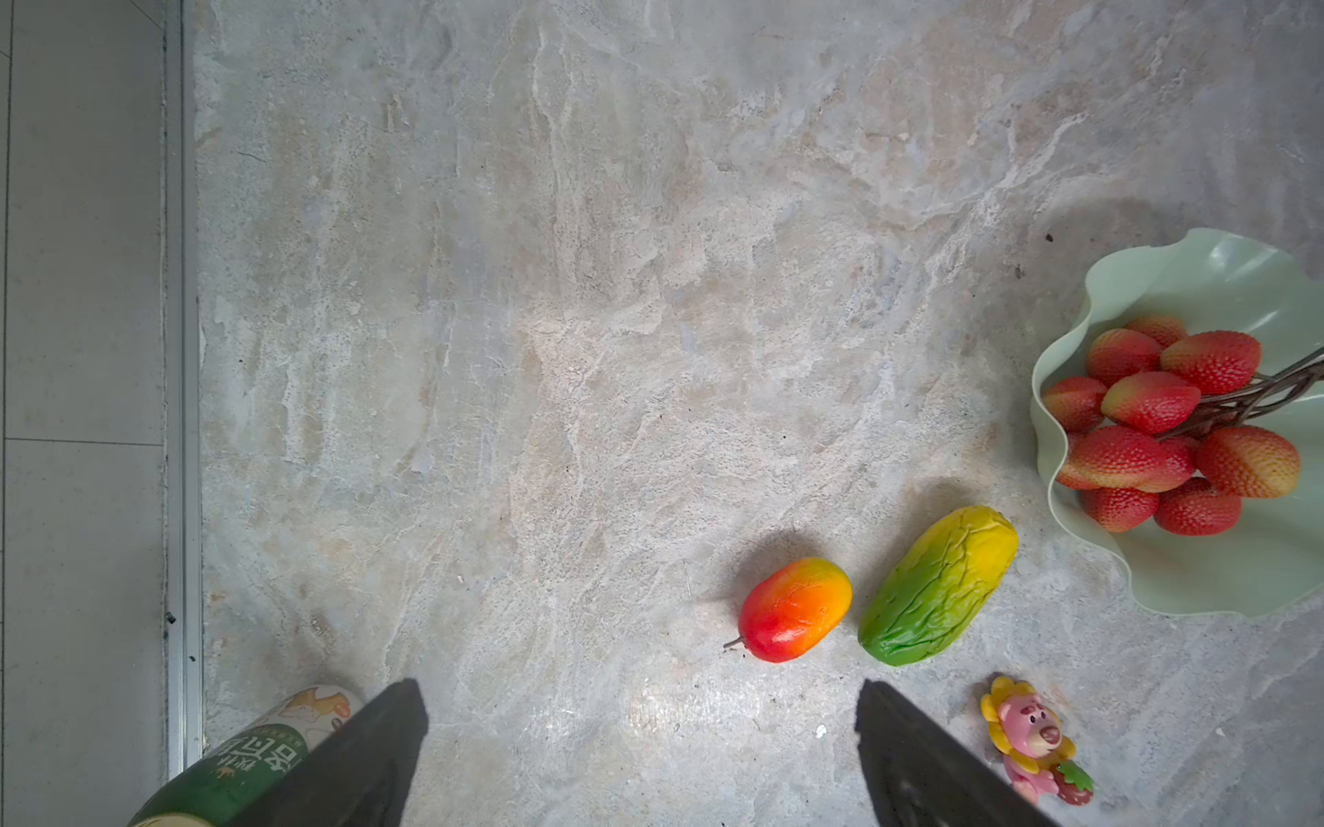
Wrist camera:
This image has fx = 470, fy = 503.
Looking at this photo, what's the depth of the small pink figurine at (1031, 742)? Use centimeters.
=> 31.3 cm
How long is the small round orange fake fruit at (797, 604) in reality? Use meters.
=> 0.078 m
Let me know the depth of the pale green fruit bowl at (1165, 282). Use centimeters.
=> 33.0 cm
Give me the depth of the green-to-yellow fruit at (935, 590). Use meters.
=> 0.300 m
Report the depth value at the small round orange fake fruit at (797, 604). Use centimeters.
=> 29.8 cm
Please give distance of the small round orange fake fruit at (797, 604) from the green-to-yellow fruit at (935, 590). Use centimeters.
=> 9.0 cm
